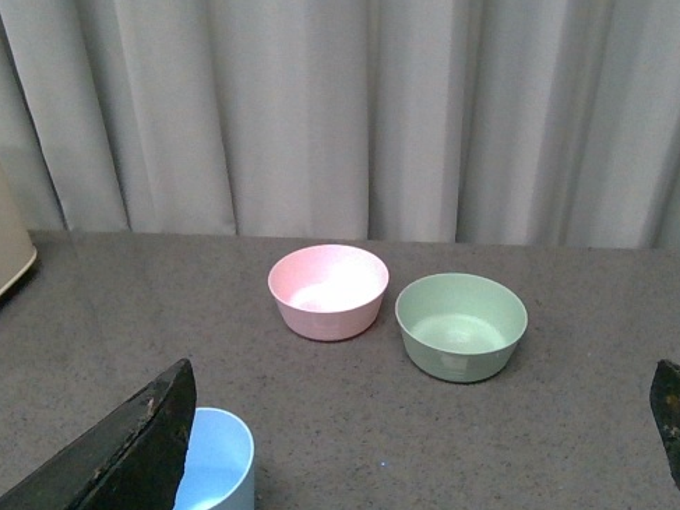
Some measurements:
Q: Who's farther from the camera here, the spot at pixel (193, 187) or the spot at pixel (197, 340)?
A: the spot at pixel (193, 187)
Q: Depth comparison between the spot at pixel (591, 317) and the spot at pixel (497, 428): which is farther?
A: the spot at pixel (591, 317)
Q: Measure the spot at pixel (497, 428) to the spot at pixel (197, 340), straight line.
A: 29.3 cm
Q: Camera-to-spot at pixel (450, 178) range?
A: 66.9 cm
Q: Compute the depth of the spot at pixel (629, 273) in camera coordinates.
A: 63.4 cm
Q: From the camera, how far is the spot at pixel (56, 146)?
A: 67.0 cm
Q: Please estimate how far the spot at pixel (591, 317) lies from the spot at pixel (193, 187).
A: 48.5 cm
